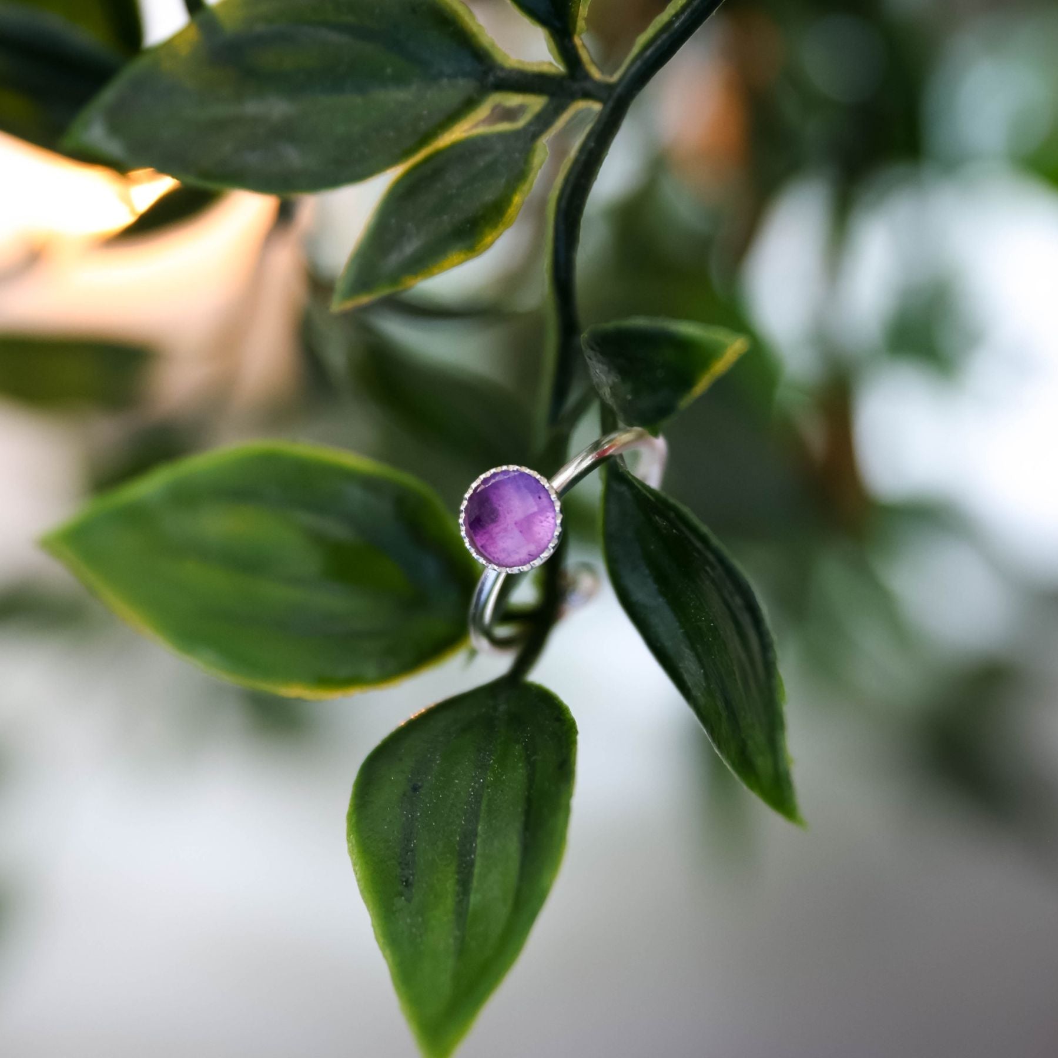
what is distance of the purple amethyst gemstone to the camera
(Unit: cm)
Answer:
9.4
Quick question, how long is the green leaf at column 280, row 566? (Unit: cm)
Answer:
3.1
